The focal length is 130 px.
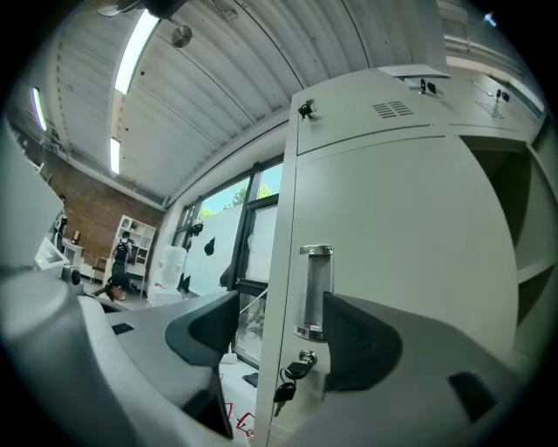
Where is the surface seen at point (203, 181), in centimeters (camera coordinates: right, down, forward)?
(-137.8, -84.3, 214.0)

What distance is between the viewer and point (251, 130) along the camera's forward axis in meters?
1.406

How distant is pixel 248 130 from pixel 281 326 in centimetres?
196.6

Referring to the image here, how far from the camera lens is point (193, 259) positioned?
73.94 inches

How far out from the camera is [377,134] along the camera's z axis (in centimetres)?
15.7

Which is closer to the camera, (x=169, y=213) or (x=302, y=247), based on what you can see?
(x=302, y=247)

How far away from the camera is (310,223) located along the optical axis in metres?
0.171

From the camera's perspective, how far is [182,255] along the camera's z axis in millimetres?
1226

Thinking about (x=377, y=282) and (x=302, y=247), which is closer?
(x=377, y=282)

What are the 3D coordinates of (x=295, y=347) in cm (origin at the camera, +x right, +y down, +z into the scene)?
(1.9, 13.9, 12.1)

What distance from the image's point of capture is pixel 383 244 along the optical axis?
11.5 cm

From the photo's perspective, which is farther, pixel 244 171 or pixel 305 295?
pixel 244 171

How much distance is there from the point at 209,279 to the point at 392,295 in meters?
1.763

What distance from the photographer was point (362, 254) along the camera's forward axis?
12.4cm

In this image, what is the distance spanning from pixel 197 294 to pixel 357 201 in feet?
6.731

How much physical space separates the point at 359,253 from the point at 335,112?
12.24 inches

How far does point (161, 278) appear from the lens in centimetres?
99.8

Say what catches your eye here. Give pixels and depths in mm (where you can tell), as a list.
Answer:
- ribbed white ceiling (226, 97)
- door handle (316, 291): 136 mm
- red-brick wall (91, 209)
